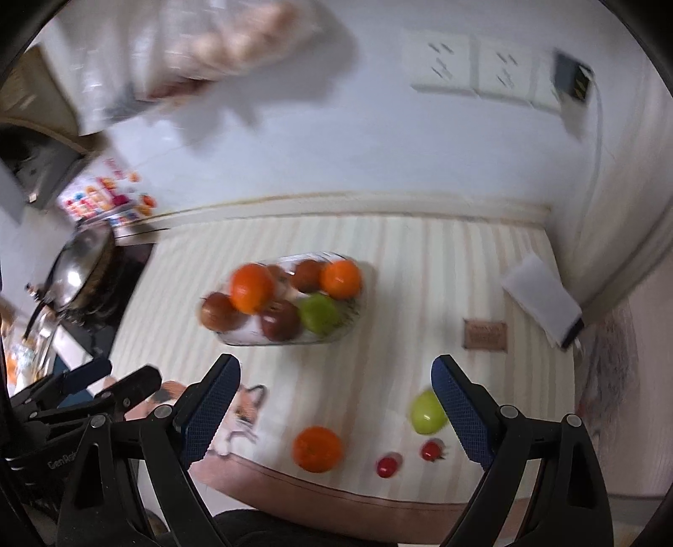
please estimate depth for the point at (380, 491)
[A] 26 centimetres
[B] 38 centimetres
[A]
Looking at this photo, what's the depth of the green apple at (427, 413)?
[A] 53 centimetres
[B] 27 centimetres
[B]
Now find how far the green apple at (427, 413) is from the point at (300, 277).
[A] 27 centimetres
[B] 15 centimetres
[A]
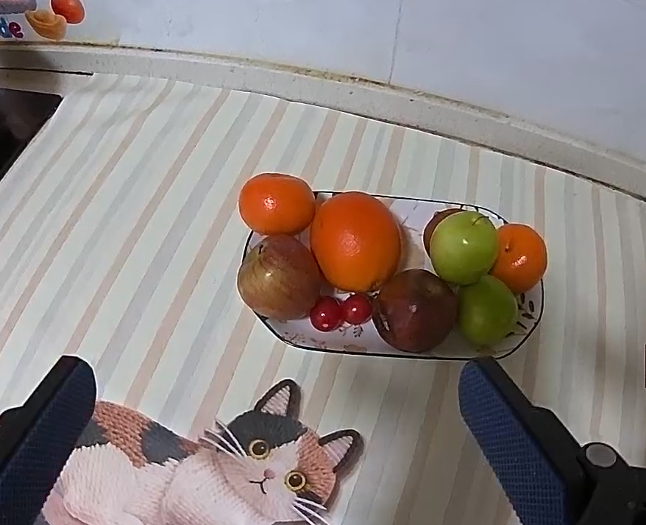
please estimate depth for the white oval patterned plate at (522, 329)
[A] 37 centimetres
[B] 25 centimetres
[A]
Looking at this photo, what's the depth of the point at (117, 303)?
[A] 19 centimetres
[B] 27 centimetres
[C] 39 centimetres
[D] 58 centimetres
[C]
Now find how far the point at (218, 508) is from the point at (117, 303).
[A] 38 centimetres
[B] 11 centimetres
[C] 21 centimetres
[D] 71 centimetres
[C]
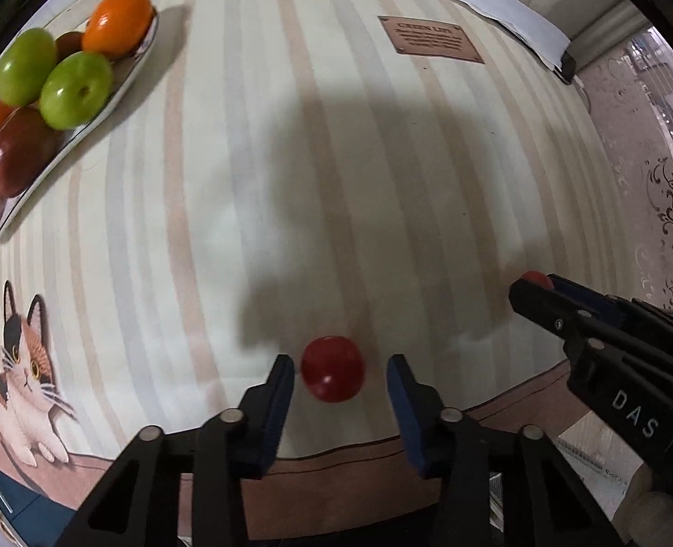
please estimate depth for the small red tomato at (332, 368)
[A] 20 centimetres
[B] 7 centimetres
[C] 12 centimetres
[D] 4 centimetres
[C]
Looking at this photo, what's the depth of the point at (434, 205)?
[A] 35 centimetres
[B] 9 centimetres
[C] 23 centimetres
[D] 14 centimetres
[D]
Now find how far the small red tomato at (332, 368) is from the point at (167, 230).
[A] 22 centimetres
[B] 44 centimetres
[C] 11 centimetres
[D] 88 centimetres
[C]
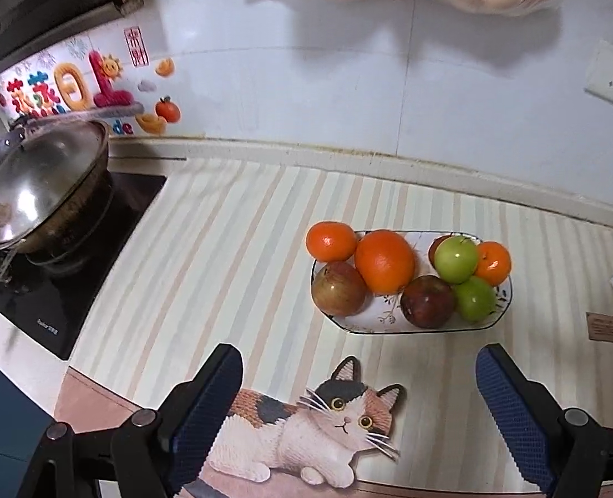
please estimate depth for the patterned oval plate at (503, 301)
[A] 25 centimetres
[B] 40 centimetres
[B]
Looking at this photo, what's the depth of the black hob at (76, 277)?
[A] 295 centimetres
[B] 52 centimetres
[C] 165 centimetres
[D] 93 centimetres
[B]
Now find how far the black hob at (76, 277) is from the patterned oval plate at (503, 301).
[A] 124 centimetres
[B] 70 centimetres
[B]
